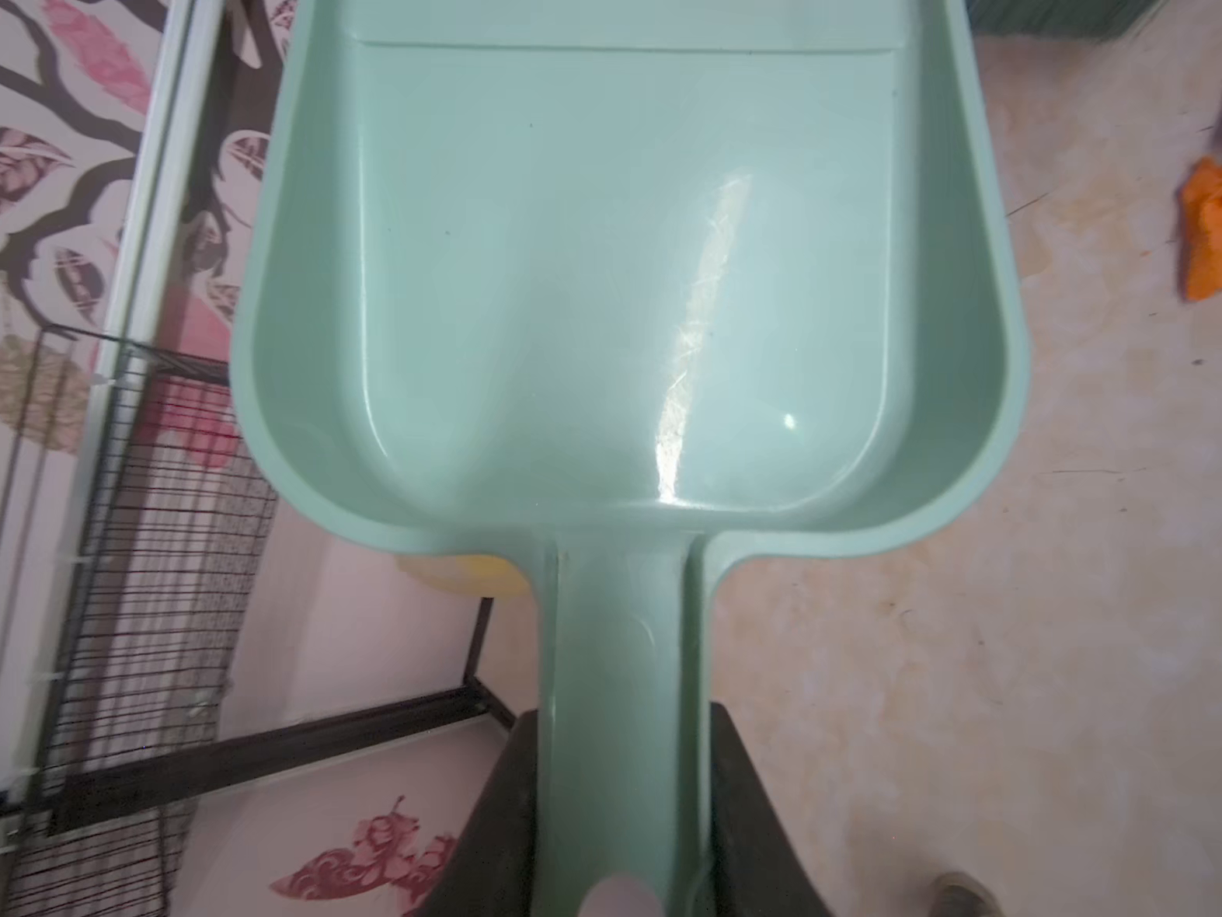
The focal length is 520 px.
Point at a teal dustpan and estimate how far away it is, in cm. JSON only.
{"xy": [628, 338], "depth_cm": 12.9}
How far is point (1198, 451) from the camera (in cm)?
31.1
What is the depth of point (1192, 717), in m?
0.299
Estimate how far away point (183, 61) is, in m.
0.410
